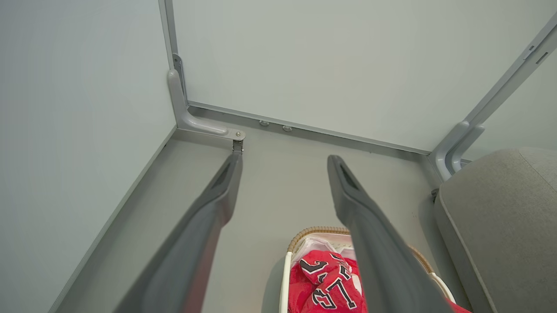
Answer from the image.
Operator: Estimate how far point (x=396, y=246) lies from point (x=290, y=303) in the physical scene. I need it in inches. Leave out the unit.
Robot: 13.6
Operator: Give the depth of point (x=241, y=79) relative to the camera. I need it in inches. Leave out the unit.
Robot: 26.1
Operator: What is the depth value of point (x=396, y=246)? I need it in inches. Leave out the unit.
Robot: 2.4
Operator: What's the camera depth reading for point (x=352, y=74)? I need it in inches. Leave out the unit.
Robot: 24.7
